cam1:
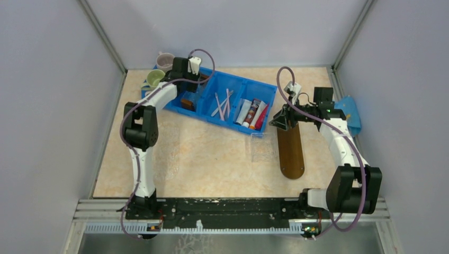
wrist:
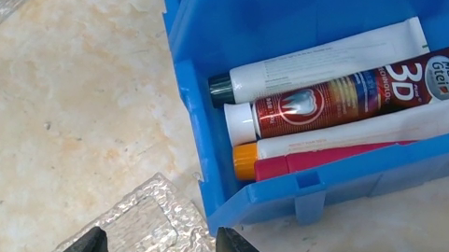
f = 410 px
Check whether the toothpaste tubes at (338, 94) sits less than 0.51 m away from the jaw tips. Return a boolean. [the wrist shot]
true
